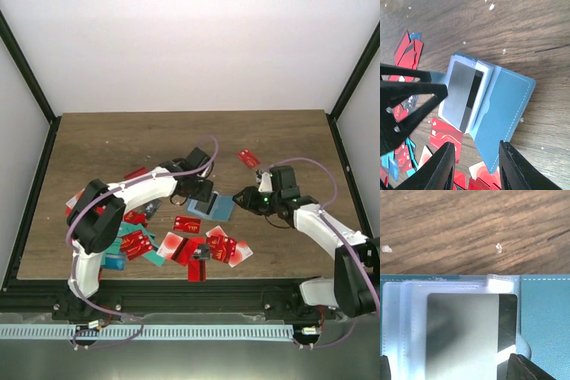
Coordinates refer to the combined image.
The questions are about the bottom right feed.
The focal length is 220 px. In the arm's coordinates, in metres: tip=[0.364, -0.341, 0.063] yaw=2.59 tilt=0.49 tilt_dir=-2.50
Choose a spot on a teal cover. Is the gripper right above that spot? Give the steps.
Teal cover: at (568, 331)
Where the gripper would land: (439, 351)
Gap right in the picture ≈ 0.081 m
Gap up in the picture ≈ 0.008 m
Picture right, in the arm's axes = (cos(yaw), sin(yaw)) = (cos(2.59), sin(2.59)) = (-0.852, 0.524)
Picture up, in the arm's axes = (-sin(yaw), cos(yaw)) = (-0.524, -0.852)
Move = gap right * picture right + gap up * picture up = 0.081 * (-0.852, 0.524) + 0.008 * (-0.524, -0.852) = (-0.073, 0.036) m
Target = tip + move = (0.364, -0.341) + (-0.073, 0.036) = (0.291, -0.305) m
Distance to move = sqrt((-0.073)^2 + 0.036^2) = 0.081 m
Lined up (within 0.02 m)? 0.081 >= 0.02, so no
